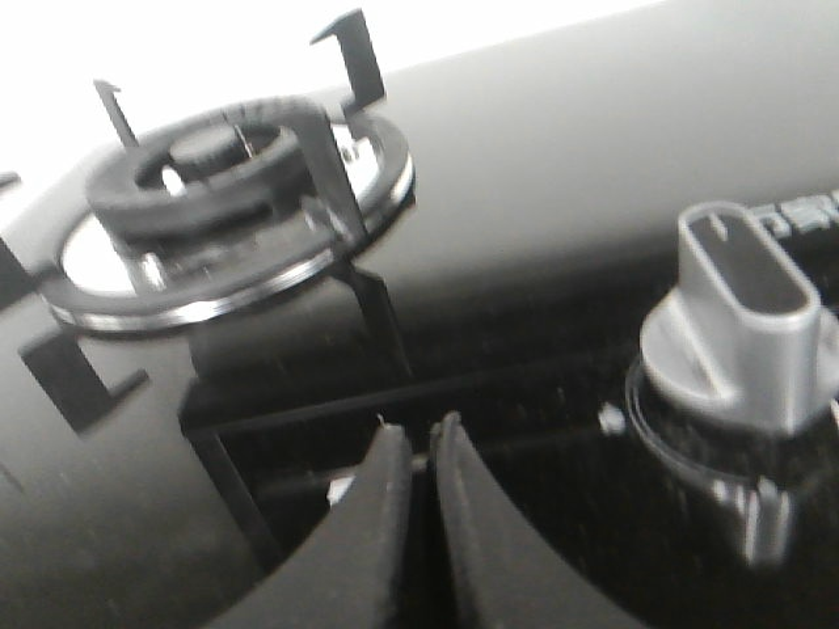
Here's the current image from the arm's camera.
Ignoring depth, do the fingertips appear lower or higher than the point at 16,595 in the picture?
Higher
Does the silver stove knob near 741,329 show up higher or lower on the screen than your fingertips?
Higher
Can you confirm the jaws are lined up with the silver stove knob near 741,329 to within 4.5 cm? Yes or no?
No
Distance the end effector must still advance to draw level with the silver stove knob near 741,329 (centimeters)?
2.1 cm
